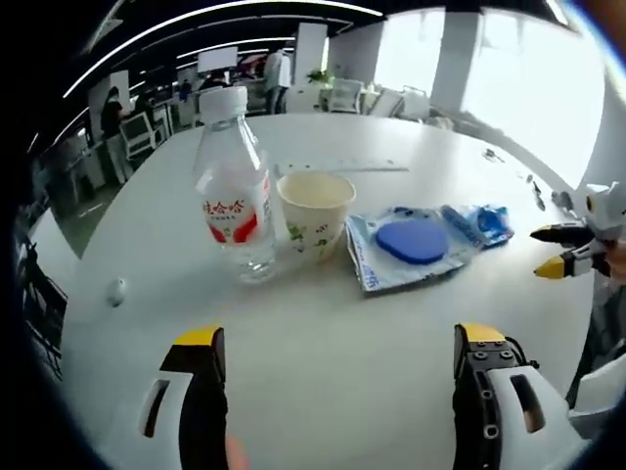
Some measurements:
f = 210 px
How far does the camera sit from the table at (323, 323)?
From where the picture was taken, the table at (323, 323) is about 18.0 centimetres away.

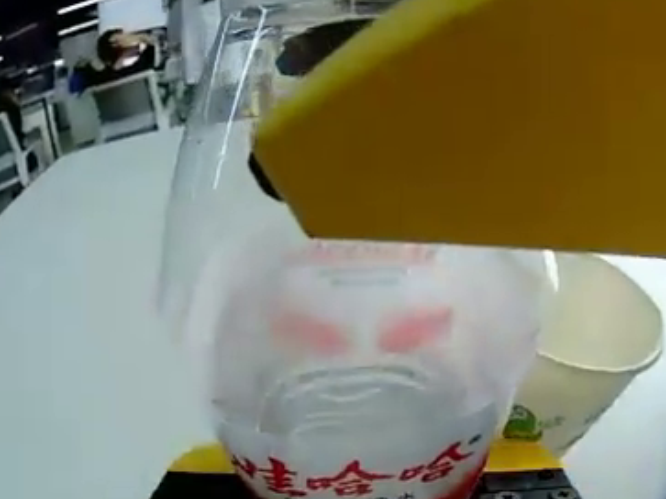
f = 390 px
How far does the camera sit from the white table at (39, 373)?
From where the picture was taken, the white table at (39, 373) is about 18.6 centimetres away.

